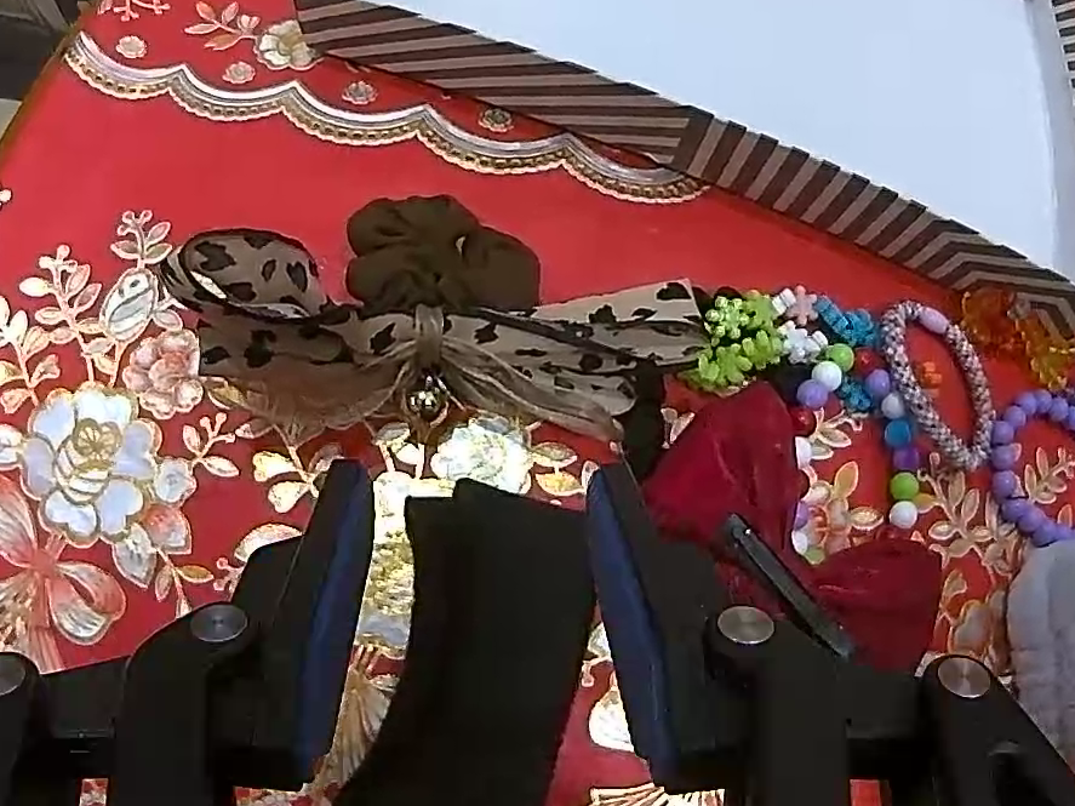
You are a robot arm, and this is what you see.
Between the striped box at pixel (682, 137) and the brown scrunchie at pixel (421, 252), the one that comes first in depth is the brown scrunchie.
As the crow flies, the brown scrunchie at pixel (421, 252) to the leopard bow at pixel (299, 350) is 4.3 centimeters.
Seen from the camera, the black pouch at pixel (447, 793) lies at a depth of 15.1 centimeters.
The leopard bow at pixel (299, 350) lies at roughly 18.1 centimeters from the camera.
